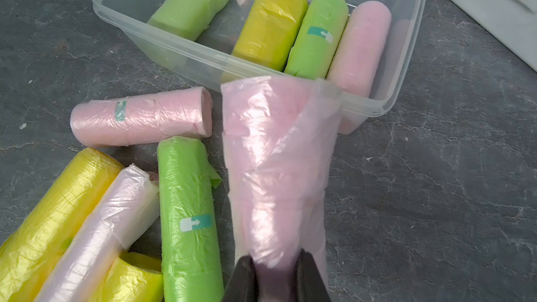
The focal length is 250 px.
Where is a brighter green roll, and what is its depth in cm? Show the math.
Position in the image: (188, 175)
Opposite edges: (161, 232), (216, 230)
Apparent size = √((216 − 161)² + (232 − 230)²) = 55 px
True size ≈ 4.6 cm
Depth = focal length × true size / apparent size = 250 × 4.6 / 55 = 20.9 cm
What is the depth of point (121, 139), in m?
0.26
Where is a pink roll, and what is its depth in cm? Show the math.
Position in the image: (141, 119)
Opposite edges: (139, 96), (144, 143)
Apparent size = √((144 − 139)² + (143 − 96)²) = 47 px
True size ≈ 4.6 cm
Depth = focal length × true size / apparent size = 250 × 4.6 / 47 = 24.5 cm
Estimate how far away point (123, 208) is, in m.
0.22
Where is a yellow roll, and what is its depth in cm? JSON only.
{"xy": [19, 268], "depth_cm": 20.9}
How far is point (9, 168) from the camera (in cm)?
28.9
